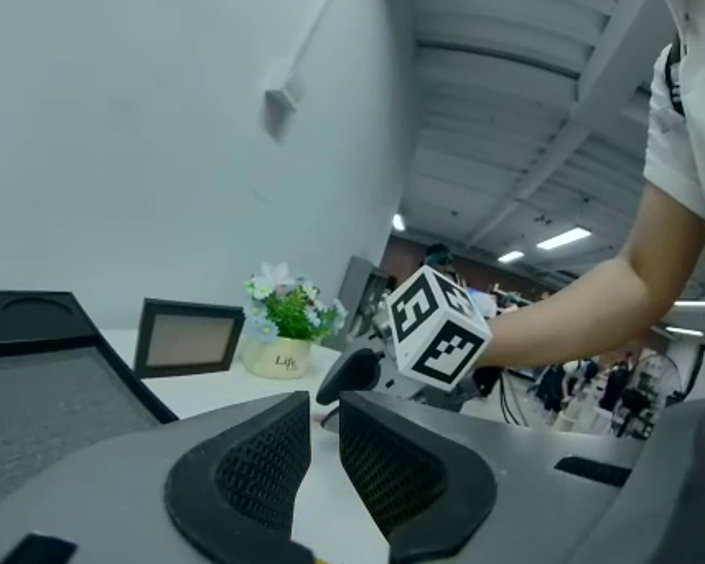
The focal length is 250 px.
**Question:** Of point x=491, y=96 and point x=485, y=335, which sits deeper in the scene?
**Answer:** Point x=491, y=96

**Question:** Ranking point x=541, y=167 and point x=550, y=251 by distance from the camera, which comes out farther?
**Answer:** Point x=550, y=251

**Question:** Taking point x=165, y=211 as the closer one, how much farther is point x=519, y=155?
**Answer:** 1.81 meters

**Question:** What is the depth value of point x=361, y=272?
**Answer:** 1.48 meters

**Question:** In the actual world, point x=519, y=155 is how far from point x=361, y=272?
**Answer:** 2.16 meters

